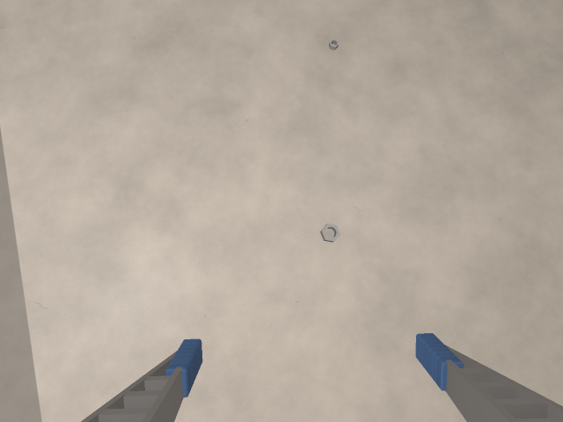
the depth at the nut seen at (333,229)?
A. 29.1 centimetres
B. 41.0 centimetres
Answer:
A
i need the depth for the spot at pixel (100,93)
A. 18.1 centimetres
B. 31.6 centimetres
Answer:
B
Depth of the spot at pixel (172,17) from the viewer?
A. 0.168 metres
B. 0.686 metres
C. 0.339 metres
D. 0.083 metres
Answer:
C
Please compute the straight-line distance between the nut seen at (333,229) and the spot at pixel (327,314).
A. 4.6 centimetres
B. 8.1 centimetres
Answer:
B
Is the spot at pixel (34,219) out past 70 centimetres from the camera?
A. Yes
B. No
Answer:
B
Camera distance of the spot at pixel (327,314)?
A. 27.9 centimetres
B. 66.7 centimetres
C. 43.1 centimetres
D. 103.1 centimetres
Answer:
A
